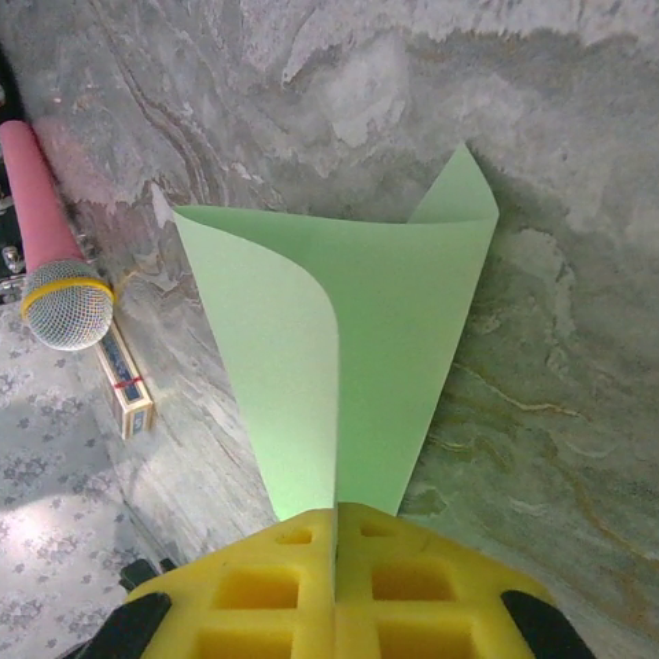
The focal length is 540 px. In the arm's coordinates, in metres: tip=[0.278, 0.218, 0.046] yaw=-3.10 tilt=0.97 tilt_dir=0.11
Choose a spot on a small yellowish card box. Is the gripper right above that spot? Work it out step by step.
Small yellowish card box: pixel (124, 378)
Going straight down, the gripper lands at: (465, 458)
Error right in the picture ~ -0.264 m
Error up in the picture ~ -0.116 m, ignoring height (the point only appears above the landing spot because of the viewpoint)
Picture right, in the arm's axes = (cos(yaw), sin(yaw)) = (cos(-3.10), sin(-3.10)) = (-0.999, -0.042)
Picture up, in the arm's axes = (-sin(yaw), cos(yaw)) = (0.042, -0.999)
Move = error right * picture right + error up * picture up = -0.264 * (-0.999, -0.042) + (-0.116) * (0.042, -0.999) = (0.259, 0.127) m
Goal = tip + move = (0.278, 0.218) + (0.259, 0.127) = (0.537, 0.345) m
Length of the move = sqrt(0.259**2 + 0.127**2) = 0.288 m
Lined up (within 0.02 m)? 0.288 >= 0.02, so no
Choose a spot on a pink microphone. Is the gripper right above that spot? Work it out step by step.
Pink microphone: pixel (43, 234)
Going straight down, the gripper lands at: (465, 458)
Error right in the picture ~ -0.315 m
Error up in the picture ~ -0.028 m, ignoring height (the point only appears above the landing spot because of the viewpoint)
Picture right, in the arm's axes = (cos(yaw), sin(yaw)) = (cos(-3.10), sin(-3.10)) = (-0.999, -0.042)
Picture up, in the arm's axes = (-sin(yaw), cos(yaw)) = (0.042, -0.999)
Move = error right * picture right + error up * picture up = -0.315 * (-0.999, -0.042) + (-0.028) * (0.042, -0.999) = (0.314, 0.041) m
Goal = tip + move = (0.278, 0.218) + (0.314, 0.041) = (0.592, 0.259) m
Length of the move = sqrt(0.314**2 + 0.041**2) = 0.317 m
Lined up (within 0.02 m)? 0.317 >= 0.02, so no
